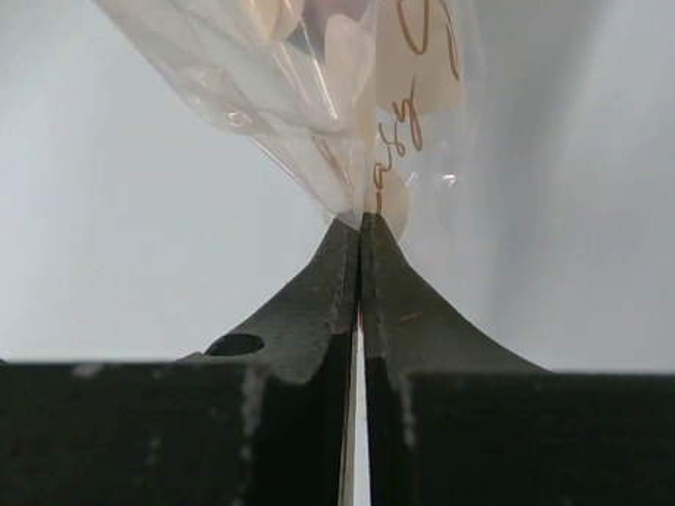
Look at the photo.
the spot at [581, 85] distance to camera: 22.9 centimetres
viewer distance to the spot at [135, 201]: 33.7 centimetres
camera range to the spot at [242, 242]: 30.8 centimetres
the spot at [276, 178] distance from lens: 29.9 centimetres
the spot at [650, 71] depth (from camera): 21.8 centimetres
the spot at [552, 21] depth value: 23.0 centimetres
the spot at [637, 106] depth estimate: 22.2 centimetres
